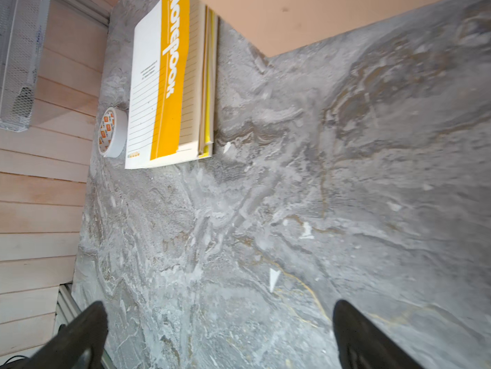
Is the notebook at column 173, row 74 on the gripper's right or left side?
left
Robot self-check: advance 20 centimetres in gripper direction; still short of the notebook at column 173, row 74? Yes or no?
Yes.
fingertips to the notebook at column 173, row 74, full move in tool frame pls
Left 6.3 centimetres, up 7.0 centimetres and forward 25.2 centimetres.
